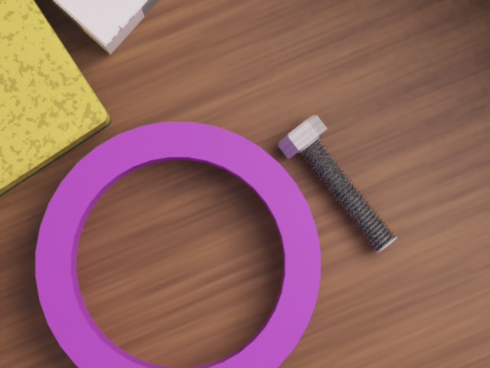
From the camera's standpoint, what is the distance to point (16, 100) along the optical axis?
2.143 feet

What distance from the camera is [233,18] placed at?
0.68 meters

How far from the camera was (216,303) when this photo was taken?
26.76 inches

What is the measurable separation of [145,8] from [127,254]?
3.56 inches

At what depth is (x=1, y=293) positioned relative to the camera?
0.68 m

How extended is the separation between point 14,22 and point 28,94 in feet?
0.09

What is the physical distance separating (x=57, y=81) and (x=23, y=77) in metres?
0.01

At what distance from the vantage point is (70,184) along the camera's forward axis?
2.154 feet

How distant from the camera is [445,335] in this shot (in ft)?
2.23

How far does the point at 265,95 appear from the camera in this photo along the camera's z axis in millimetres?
682

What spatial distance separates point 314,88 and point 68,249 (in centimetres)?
10.9

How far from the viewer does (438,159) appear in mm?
682

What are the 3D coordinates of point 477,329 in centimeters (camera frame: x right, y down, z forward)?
(8.5, 5.3, 68.0)

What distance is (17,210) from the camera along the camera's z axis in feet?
2.23

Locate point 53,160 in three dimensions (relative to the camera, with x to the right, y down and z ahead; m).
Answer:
(-0.070, -0.009, 0.676)

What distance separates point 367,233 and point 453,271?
3.6 centimetres

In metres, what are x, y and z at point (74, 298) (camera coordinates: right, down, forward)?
(-0.060, 0.040, 0.655)

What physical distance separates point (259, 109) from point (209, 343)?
88mm
